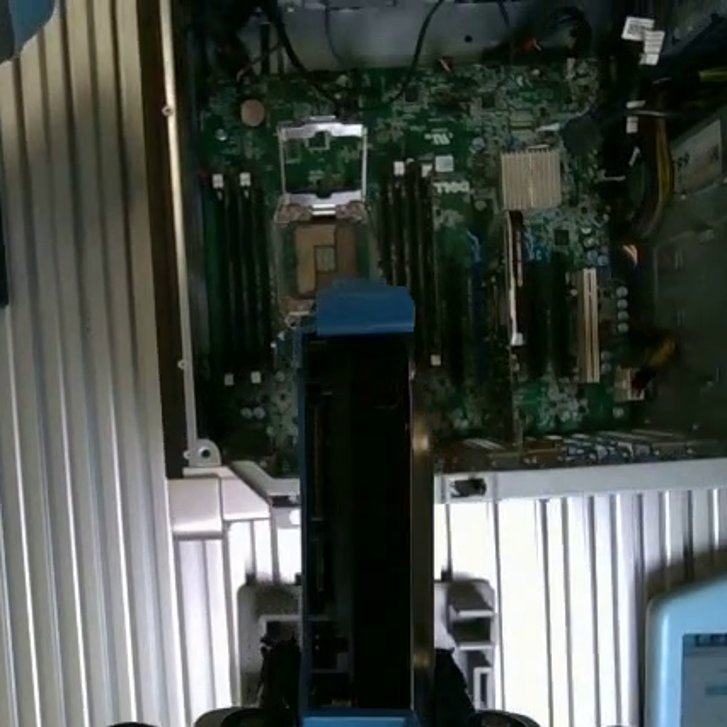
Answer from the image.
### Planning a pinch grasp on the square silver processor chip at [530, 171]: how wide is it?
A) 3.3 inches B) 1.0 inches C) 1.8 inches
C

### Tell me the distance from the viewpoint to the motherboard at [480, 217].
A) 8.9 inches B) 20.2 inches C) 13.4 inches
B

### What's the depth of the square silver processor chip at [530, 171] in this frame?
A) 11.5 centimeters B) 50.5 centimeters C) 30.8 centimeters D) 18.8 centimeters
B

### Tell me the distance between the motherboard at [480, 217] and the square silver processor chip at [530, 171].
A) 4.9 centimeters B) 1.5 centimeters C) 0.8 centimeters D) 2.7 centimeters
A

